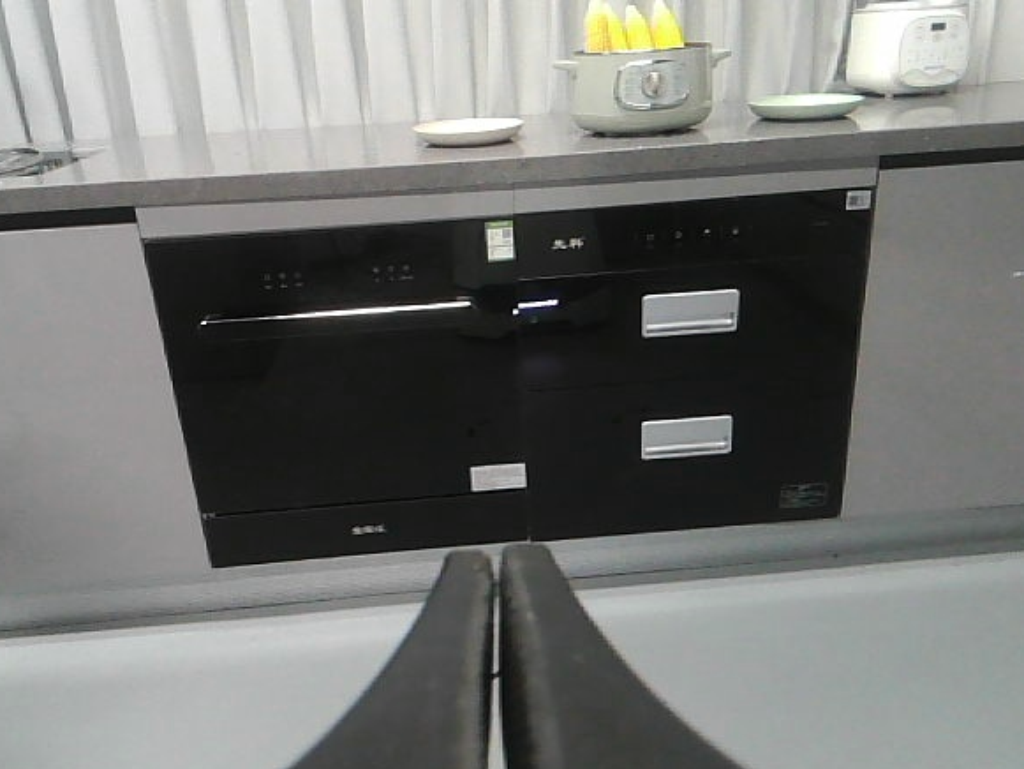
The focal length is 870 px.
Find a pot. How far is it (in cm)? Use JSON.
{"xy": [631, 92], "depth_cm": 142.2}
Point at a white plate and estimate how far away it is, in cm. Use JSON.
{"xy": [467, 131], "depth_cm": 148.8}
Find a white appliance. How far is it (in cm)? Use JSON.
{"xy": [910, 48], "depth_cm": 172.9}
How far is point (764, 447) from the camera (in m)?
1.598
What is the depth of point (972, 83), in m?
1.939
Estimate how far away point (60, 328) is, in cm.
141.3
